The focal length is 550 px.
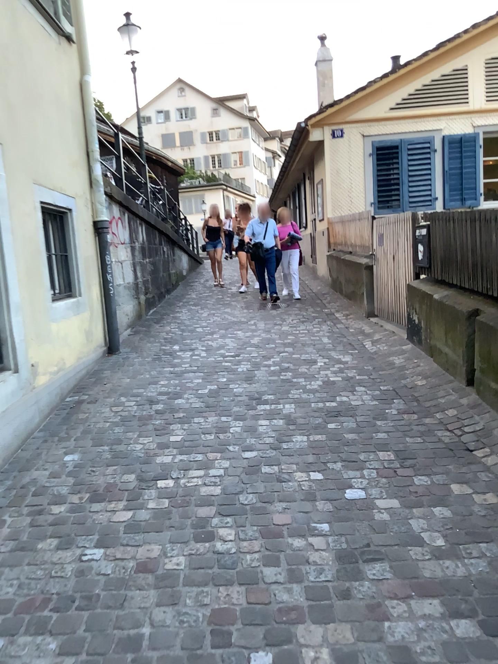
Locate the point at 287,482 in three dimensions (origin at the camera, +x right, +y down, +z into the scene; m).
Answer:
(0.20, 0.80, 2.81)

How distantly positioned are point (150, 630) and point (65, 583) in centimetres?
45

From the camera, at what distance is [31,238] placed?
12.5ft

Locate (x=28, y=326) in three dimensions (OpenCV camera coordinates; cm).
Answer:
(-146, 1, 366)

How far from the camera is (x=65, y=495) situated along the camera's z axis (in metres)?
2.76

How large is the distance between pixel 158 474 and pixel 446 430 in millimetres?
1745

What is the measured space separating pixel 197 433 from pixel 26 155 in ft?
7.31

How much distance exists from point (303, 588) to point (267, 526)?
433 millimetres

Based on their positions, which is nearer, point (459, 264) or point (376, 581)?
point (376, 581)

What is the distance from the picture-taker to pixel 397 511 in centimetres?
250

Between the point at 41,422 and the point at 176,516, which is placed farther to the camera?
the point at 41,422

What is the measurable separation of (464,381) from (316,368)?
4.20ft

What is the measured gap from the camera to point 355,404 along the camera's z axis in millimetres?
3930

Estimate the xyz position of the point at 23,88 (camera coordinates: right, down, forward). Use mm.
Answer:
(-1535, -1616, 3766)

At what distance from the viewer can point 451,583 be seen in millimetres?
2006

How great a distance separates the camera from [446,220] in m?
4.30

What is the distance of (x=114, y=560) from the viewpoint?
7.23ft

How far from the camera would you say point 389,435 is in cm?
334

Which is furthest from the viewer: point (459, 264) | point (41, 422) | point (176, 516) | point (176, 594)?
point (459, 264)

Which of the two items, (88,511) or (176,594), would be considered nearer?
(176,594)

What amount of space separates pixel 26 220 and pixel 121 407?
57.7 inches

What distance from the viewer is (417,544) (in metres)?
2.24

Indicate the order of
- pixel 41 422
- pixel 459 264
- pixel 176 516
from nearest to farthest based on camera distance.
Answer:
pixel 176 516
pixel 41 422
pixel 459 264
